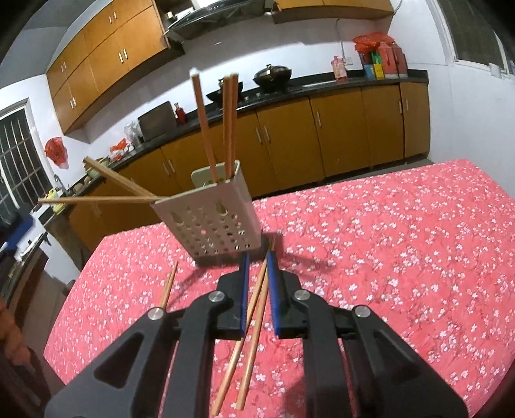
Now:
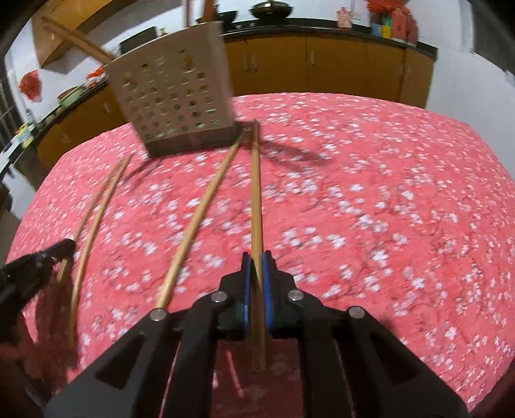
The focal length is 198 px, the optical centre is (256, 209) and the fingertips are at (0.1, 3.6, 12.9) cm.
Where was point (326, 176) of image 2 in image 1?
[332, 282]
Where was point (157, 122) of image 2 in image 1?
[202, 244]
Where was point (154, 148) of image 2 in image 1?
[202, 260]
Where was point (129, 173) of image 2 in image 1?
[184, 279]
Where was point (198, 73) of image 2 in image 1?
[231, 215]
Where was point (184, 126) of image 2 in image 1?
[225, 248]
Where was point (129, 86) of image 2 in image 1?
[176, 218]
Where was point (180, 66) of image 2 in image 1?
[216, 210]
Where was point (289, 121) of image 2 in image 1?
[304, 229]
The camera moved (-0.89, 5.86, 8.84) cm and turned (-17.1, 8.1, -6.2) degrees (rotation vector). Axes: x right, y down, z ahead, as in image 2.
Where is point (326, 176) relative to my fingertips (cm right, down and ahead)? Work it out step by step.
In image 1: (332, 282)
Lens distortion: too large to triangulate
Estimated depth ≈ 17.3 cm
Right of the camera ≈ 6.4 cm
Down from the camera ≈ -3.1 cm
Offset = (right, down, depth) − fingertips = (6.4, -3.1, 17.3) − (0.1, 3.6, 12.9) = (6.3, -6.7, 4.4) cm
Would the fingertips close on that exact spot? no
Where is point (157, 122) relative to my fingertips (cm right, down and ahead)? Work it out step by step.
In image 1: (202, 244)
Lens distortion: too large to triangulate
Estimated depth ≈ 19.5 cm
Right of the camera ≈ -11.6 cm
Down from the camera ≈ -10.2 cm
Offset = (right, down, depth) − fingertips = (-11.6, -10.2, 19.5) − (0.1, 3.6, 12.9) = (-11.7, -13.8, 6.6) cm
Would the fingertips close on that exact spot? no
